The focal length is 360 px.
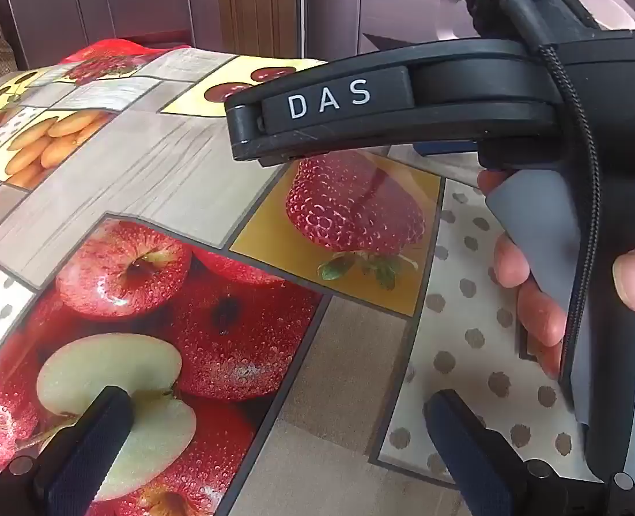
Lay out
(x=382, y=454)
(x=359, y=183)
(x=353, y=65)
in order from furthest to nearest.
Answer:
(x=359, y=183) → (x=382, y=454) → (x=353, y=65)

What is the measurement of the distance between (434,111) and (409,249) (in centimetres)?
9.8

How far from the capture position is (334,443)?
0.101 meters

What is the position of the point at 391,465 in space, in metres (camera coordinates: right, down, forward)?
(0.025, 0.064, 0.097)

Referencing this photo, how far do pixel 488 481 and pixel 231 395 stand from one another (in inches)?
3.26

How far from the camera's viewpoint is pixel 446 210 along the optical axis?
0.587 feet

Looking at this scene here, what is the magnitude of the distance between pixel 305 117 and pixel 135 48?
2.459 feet

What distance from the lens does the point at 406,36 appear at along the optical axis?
46.3cm

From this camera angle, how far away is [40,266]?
13.7 cm

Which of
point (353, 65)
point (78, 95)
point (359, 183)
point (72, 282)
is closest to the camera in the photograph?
point (353, 65)

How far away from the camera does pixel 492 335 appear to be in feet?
0.427

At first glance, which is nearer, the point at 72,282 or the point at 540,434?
the point at 540,434

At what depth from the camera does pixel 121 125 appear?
22.5 cm

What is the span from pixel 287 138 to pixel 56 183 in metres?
0.186

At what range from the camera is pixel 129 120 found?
0.228m

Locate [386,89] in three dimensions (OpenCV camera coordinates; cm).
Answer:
(1.5, -3.5, 6.7)

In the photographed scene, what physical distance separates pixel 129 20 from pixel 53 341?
30.26 inches

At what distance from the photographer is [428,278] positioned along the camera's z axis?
0.484 ft

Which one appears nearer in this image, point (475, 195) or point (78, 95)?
point (475, 195)

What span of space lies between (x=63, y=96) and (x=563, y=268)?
42.2 centimetres

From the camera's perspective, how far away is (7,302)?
0.122m

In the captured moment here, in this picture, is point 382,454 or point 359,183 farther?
point 359,183

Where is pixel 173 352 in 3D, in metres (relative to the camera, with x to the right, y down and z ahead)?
(-0.051, 0.033, 0.116)
